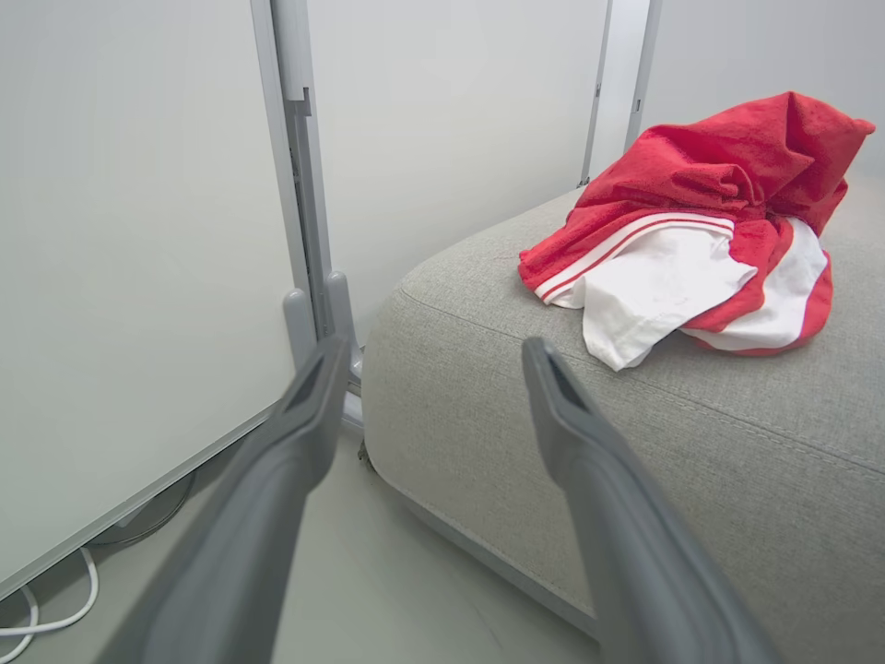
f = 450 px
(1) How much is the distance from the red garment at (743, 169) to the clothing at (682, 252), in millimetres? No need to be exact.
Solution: 84 millimeters
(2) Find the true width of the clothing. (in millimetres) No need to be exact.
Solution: 237 millimeters
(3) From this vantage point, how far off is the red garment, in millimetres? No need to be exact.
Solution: 316 millimeters
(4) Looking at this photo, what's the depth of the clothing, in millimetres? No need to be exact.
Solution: 300 millimeters
